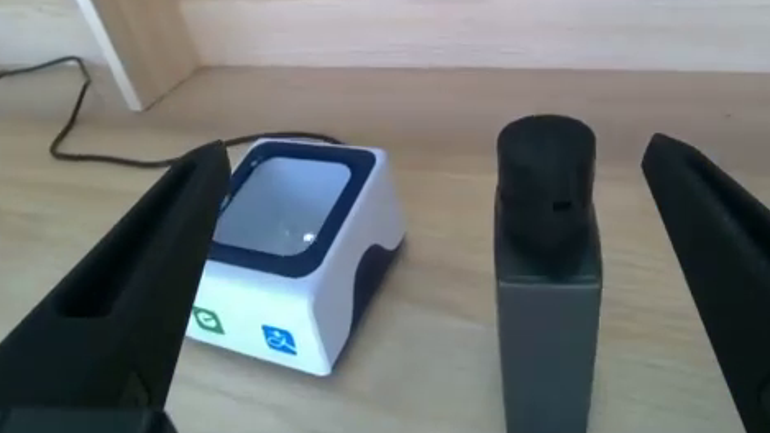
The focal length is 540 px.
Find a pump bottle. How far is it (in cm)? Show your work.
Location: (547, 294)
Opposite edges: (496, 278), (601, 278)
Size in the image = 601 - 496 = 105 px
Physical size ≈ 3.1 cm
Distance from the camera = focal length · physical size / size in the image = 540 · 3.1 / 105 = 15.9 cm
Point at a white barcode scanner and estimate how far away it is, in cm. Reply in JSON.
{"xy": [288, 253], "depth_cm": 26.9}
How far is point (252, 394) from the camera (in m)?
0.275
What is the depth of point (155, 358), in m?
0.083
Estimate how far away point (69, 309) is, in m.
0.077
